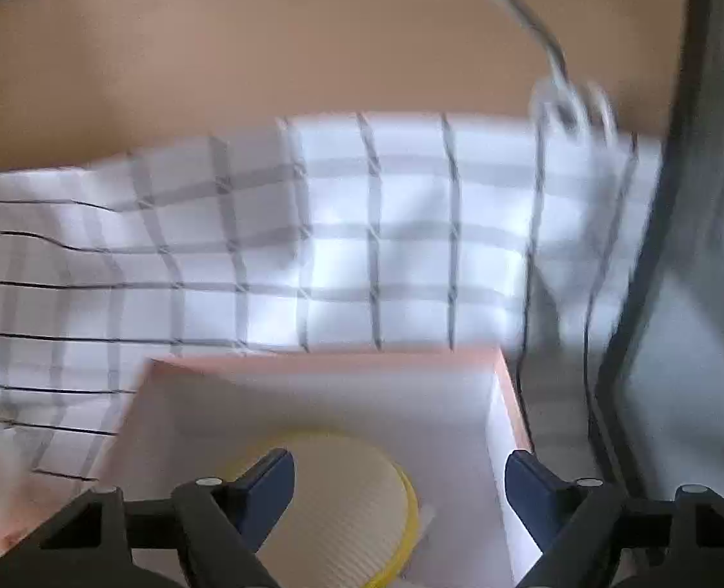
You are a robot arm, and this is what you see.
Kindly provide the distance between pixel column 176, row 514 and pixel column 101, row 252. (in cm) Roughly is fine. 27
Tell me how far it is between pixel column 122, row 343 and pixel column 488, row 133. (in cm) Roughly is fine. 27
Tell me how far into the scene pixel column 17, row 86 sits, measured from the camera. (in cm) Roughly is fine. 25
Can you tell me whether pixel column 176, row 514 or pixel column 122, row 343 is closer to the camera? pixel column 176, row 514
